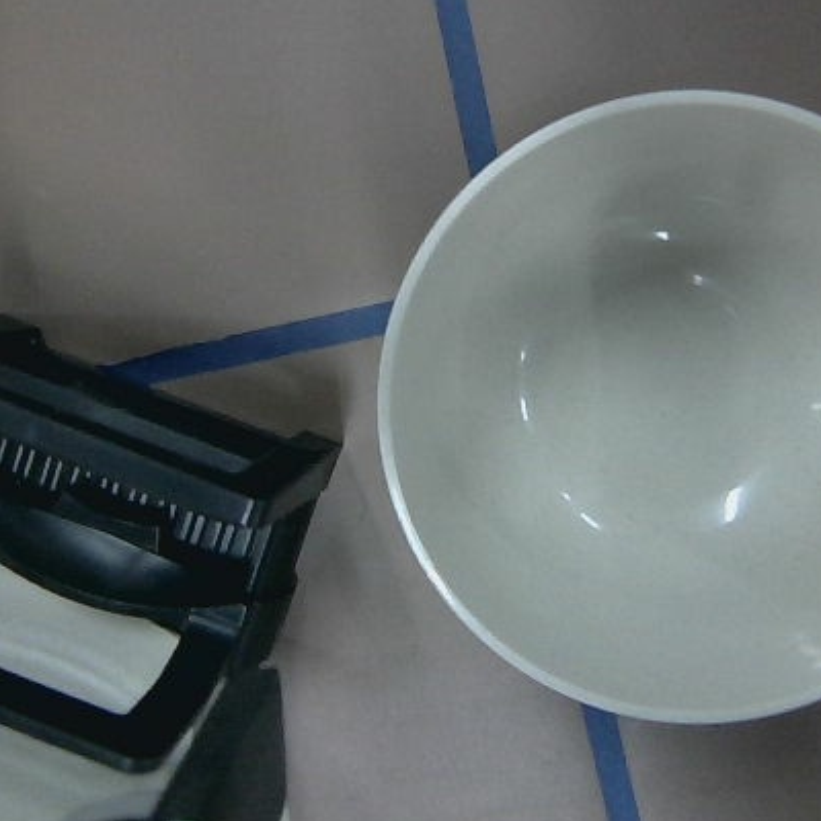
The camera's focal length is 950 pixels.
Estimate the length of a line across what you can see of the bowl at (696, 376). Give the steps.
Actual size: about 15.2 cm
Edge pixels: (696, 93), (696, 721)
Apparent size = 721 - 93 = 628 px
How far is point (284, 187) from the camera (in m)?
0.301
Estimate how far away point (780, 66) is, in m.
0.289
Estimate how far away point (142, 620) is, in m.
0.287
